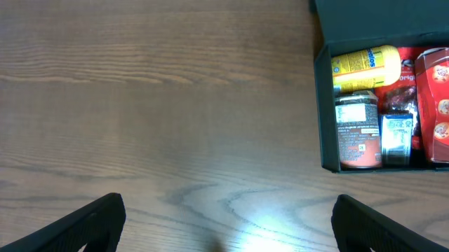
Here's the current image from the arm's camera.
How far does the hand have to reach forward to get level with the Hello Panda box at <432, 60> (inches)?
8.9
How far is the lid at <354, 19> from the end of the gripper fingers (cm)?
34.5
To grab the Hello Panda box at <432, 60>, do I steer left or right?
right
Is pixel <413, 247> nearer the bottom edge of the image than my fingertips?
yes
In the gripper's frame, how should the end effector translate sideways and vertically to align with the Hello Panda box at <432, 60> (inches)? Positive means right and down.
10.5, -0.8
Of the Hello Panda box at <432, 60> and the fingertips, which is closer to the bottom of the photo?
the fingertips
